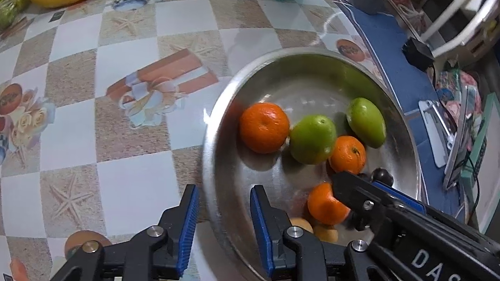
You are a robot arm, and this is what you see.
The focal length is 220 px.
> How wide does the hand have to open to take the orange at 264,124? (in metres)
The orange at 264,124: about 0.037 metres.
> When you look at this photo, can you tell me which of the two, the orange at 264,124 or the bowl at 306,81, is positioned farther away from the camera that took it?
Looks like the bowl.
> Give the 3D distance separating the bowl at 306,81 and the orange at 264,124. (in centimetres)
~8.4 centimetres
